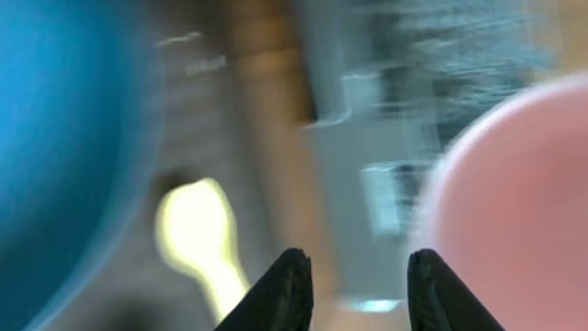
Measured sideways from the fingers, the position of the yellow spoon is 3.7 inches left.
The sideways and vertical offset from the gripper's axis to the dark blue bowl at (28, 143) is 5.6 inches left and 1.1 inches down.
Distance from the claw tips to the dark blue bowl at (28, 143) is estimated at 7.0 inches.
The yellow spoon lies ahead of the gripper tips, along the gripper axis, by 5.5 inches.
